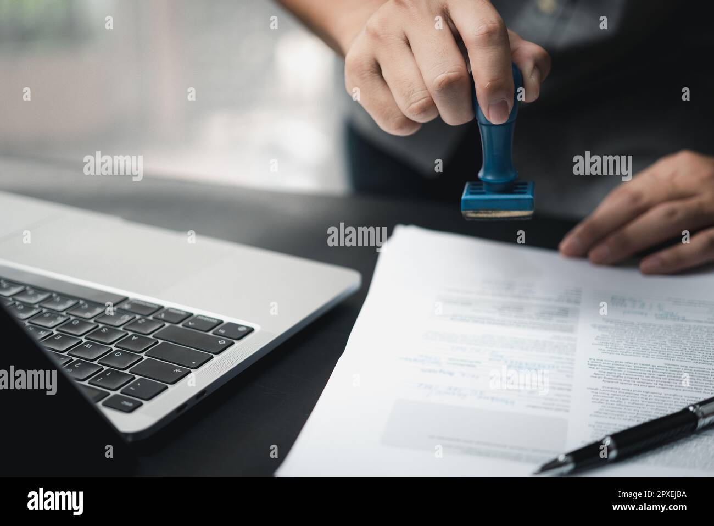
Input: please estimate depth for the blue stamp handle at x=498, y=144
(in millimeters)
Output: About 505mm.
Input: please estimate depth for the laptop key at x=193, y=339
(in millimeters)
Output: About 475mm.
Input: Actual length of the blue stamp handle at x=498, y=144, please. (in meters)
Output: It measures roughly 0.06m.
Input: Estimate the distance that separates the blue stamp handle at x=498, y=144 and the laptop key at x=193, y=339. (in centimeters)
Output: Estimated: 18cm.
